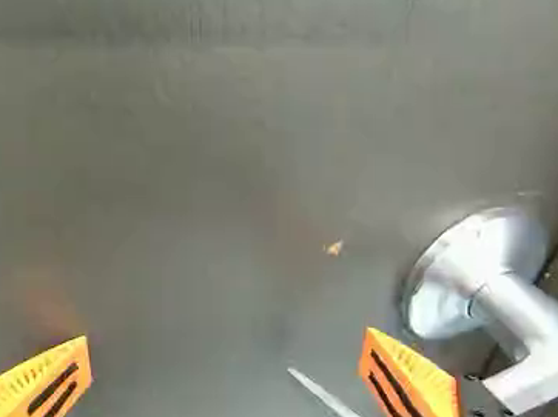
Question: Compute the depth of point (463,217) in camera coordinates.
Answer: 0.214 m

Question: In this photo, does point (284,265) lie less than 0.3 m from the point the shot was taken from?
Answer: Yes

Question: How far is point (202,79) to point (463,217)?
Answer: 0.155 m

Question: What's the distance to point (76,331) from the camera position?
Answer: 0.146 m

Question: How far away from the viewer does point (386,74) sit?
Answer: 0.164 m

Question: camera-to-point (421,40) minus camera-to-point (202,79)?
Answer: 0.031 m

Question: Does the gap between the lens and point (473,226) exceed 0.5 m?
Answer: No

